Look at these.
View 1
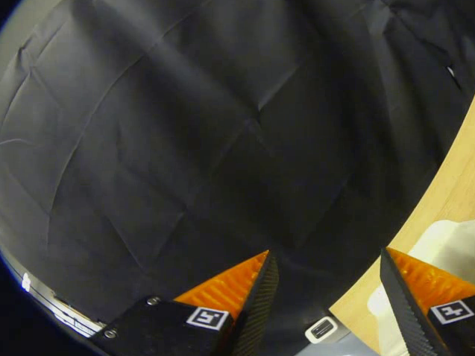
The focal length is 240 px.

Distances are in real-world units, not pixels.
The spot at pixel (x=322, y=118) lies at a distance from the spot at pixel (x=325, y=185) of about 23 cm.
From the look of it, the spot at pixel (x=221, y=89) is 61 cm from the camera.
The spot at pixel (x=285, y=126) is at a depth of 65 cm.
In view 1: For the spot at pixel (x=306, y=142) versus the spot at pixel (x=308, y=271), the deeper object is the spot at pixel (x=308, y=271).
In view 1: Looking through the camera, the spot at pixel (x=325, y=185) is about 70 cm away.
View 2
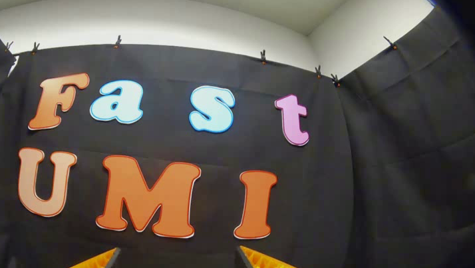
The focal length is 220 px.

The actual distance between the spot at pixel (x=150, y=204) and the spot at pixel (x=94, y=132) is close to 40 cm.
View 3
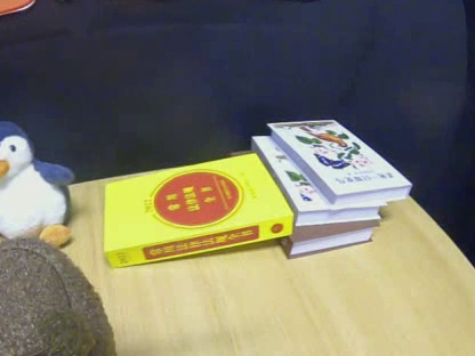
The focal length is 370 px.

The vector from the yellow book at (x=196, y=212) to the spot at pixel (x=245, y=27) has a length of 41 cm.
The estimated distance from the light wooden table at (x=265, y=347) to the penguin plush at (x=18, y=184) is 41 cm.
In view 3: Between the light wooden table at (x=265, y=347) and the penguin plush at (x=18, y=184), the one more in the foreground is the light wooden table.
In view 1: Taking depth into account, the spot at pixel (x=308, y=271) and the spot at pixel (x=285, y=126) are 56 cm apart.
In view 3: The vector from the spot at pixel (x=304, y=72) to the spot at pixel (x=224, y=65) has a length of 17 cm.
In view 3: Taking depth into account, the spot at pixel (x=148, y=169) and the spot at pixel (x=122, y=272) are 34 cm apart.
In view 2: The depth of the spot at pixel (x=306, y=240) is 80 cm.
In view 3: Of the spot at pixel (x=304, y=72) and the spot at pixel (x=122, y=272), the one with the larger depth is the spot at pixel (x=304, y=72).
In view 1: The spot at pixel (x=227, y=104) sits 62 cm from the camera.
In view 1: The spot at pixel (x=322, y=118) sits 65 cm from the camera.
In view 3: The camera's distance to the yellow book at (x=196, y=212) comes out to 52 cm.
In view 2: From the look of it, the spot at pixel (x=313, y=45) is 208 cm from the camera.
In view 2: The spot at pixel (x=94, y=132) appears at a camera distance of 72 cm.
